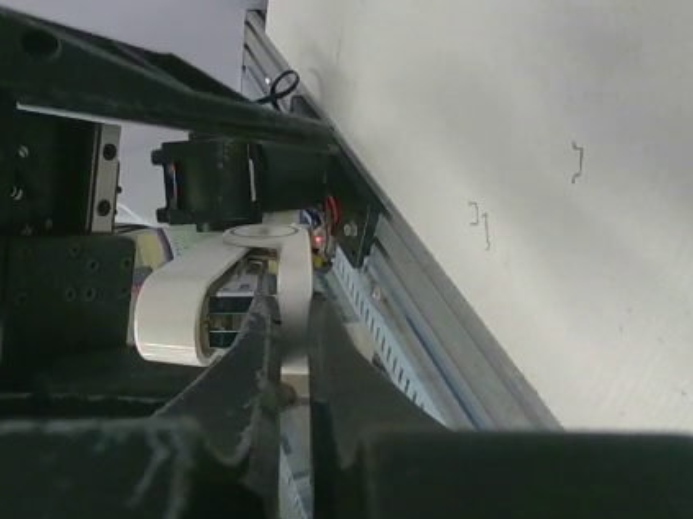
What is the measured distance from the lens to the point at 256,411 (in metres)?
0.079

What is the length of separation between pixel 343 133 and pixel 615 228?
0.984 feet

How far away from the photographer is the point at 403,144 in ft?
1.461

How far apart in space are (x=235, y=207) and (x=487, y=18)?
246 mm

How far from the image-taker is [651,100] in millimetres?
256

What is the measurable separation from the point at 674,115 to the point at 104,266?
0.218m

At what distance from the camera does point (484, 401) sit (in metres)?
0.393

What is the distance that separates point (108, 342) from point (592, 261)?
0.211 metres

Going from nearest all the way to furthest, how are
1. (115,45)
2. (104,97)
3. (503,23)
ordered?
1. (104,97)
2. (115,45)
3. (503,23)

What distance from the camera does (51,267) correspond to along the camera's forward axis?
0.198 meters

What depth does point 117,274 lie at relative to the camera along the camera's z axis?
0.710 feet

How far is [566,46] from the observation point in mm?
294

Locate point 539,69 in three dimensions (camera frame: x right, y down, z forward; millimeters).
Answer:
(94, -93, 311)

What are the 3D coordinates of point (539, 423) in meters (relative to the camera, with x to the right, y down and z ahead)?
(0.102, 0.086, 0.348)

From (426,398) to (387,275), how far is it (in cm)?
9.6

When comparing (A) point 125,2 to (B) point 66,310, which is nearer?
(B) point 66,310

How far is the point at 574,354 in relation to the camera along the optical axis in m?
0.316

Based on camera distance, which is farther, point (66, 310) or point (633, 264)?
point (633, 264)

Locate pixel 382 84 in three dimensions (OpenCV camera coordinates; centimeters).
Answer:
(2.6, -12.8, 46.3)

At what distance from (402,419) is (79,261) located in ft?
0.521

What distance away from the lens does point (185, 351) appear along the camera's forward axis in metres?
0.145

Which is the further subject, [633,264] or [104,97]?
[633,264]

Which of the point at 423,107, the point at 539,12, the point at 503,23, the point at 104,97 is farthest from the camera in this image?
the point at 423,107
